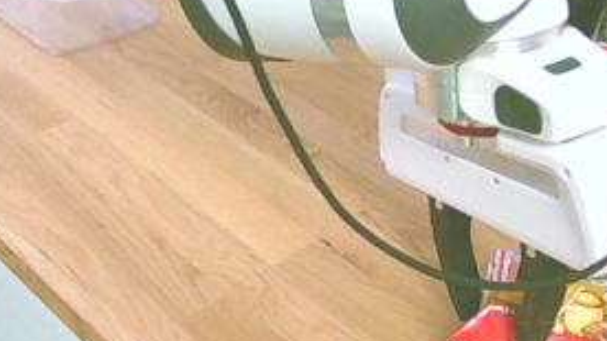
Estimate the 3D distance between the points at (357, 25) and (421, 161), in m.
0.201
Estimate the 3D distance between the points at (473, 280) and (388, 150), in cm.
10.8
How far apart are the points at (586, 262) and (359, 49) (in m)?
0.174
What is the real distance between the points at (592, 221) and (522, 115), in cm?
6.4
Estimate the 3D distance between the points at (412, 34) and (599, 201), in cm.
14.1
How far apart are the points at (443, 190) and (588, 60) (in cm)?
13.2
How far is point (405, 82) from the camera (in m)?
0.561
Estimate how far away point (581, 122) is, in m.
0.424
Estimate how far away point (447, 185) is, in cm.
54.8
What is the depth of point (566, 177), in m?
0.442
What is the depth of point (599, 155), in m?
0.431
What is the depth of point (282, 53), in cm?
45.2
